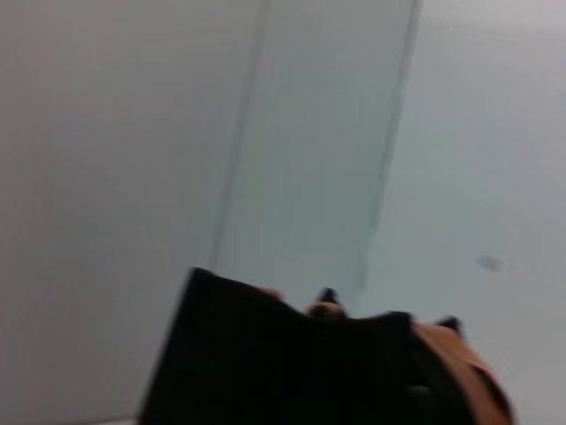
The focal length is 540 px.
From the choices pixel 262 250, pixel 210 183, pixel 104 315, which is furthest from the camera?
pixel 262 250

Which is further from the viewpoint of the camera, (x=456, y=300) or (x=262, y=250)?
(x=456, y=300)

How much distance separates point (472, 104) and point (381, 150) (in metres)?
0.175

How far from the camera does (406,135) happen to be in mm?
1009

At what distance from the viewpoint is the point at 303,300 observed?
34.05 inches

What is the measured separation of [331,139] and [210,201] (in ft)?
0.929

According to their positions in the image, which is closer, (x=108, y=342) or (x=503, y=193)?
(x=108, y=342)

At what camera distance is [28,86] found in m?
0.472

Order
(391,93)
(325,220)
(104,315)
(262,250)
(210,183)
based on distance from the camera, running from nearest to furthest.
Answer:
(104,315)
(210,183)
(262,250)
(325,220)
(391,93)

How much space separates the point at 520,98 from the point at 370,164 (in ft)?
0.884

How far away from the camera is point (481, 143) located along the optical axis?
3.091 ft

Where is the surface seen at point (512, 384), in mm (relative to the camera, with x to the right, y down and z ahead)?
(373, 269, 862)

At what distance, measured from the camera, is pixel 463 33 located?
0.987 metres

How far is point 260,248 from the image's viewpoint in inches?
29.77

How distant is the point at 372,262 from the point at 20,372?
0.653 m

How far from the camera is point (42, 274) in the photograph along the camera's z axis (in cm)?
50.9

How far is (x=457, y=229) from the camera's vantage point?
0.939 meters

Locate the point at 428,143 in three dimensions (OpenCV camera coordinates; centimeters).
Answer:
(27.6, -13.0, 98.7)

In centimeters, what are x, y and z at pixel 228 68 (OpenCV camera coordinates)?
(-5.9, -17.9, 65.8)

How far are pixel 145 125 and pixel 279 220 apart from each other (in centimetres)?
27.2

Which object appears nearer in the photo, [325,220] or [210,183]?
[210,183]

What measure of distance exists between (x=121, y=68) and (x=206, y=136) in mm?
136

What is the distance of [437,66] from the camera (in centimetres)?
100.1
